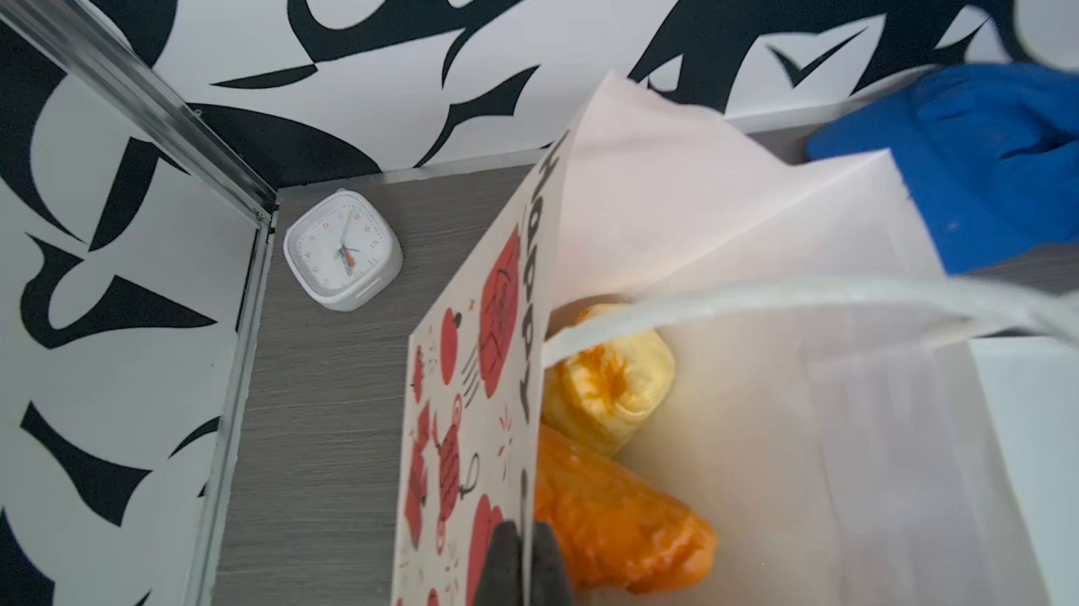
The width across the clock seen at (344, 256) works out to 93 mm.
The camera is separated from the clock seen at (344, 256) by 416 mm.
